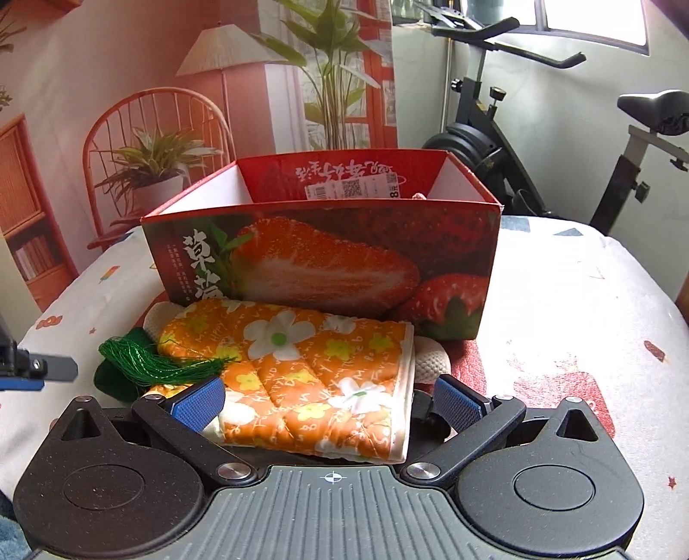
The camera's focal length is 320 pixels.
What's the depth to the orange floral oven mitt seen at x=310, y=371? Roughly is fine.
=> Roughly 0.21 metres.
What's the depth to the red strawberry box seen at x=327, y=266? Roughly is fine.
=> Roughly 0.25 metres.
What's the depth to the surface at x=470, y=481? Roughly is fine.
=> Roughly 0.05 metres.
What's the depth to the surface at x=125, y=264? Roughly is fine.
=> Roughly 0.48 metres.
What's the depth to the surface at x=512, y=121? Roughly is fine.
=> Roughly 0.97 metres.
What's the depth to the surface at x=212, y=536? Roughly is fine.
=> Roughly 0.04 metres.
